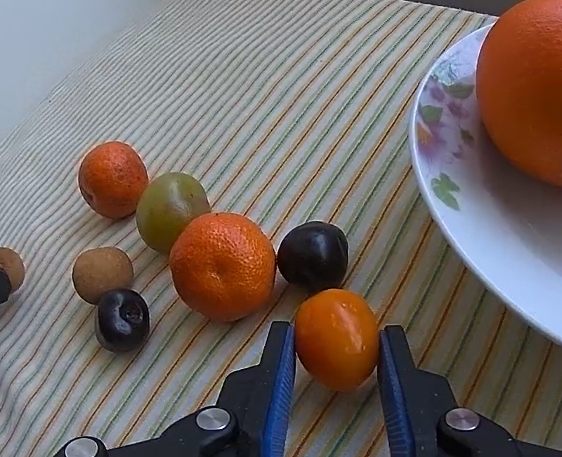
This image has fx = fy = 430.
Prompt: From this vantage point, how far off is the point at 50,443?
Response: 0.146 m.

Prompt: From this vantage point, how far off is the point at 34,131?
Response: 0.331 m.

Prompt: From this vantage point, how far off is the point at 436,361?
Response: 0.125 m.

